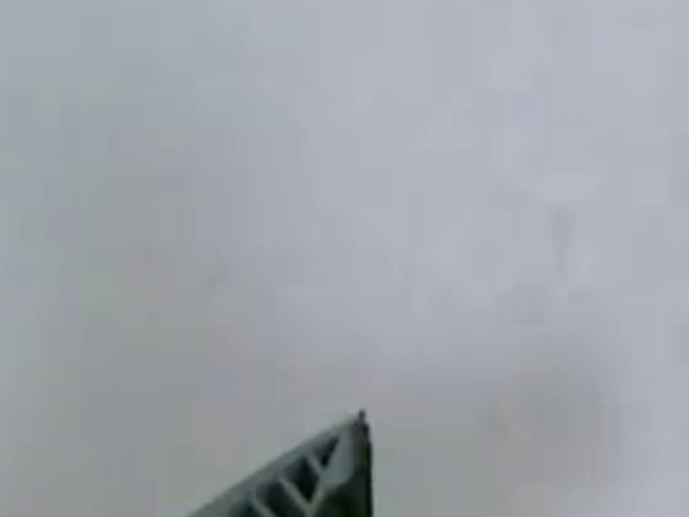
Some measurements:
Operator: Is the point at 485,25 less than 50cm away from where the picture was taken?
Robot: yes
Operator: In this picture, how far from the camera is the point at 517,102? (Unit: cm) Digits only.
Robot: 21.1
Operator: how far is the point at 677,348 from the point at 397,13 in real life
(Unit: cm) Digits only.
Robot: 9.2
